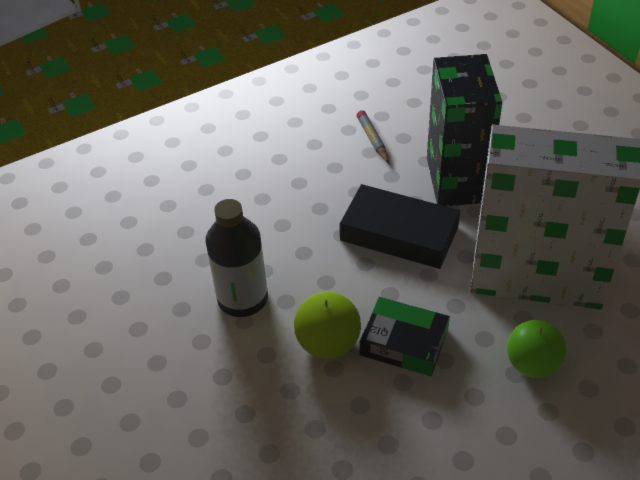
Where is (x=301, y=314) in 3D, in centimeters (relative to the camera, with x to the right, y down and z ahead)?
(-2.0, 8.2, 99.5)

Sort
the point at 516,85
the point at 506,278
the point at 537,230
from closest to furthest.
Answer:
the point at 537,230 → the point at 506,278 → the point at 516,85

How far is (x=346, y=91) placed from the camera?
1.341 meters

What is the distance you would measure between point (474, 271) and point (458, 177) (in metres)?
0.146

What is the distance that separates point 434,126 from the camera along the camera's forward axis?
1.147 m

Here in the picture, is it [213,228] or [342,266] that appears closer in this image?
[213,228]

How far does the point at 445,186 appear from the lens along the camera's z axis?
1.149 metres

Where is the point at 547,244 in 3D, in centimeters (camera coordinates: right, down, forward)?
(24.9, 0.5, 99.2)

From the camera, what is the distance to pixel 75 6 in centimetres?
274.4

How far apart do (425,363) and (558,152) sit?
10.47 inches

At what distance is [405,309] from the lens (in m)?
1.032

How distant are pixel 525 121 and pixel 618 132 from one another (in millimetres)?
127

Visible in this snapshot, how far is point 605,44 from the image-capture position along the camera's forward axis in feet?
4.700

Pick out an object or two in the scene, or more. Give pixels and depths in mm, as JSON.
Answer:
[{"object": "box", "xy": [404, 336], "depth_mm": 1007}]

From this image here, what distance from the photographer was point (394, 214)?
1126mm

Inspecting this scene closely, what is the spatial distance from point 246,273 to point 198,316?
0.328 ft

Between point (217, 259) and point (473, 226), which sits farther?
point (473, 226)

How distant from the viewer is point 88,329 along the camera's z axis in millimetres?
1066
